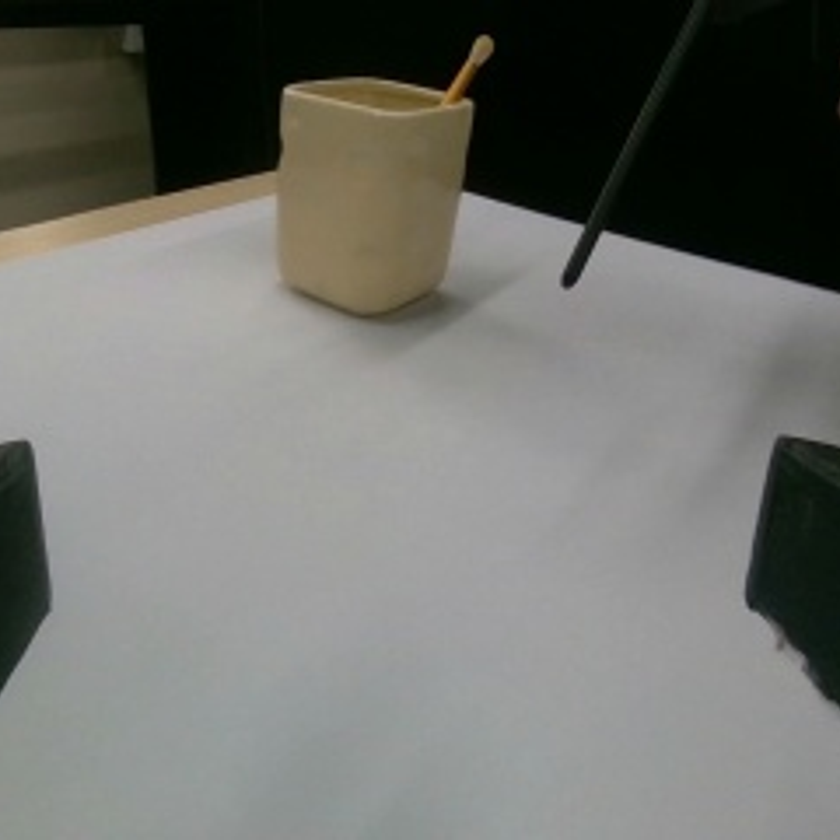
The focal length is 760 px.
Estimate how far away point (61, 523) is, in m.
0.26
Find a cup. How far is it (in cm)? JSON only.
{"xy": [372, 166], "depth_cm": 37.1}
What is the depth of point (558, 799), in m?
0.19
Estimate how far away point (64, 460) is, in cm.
29.2
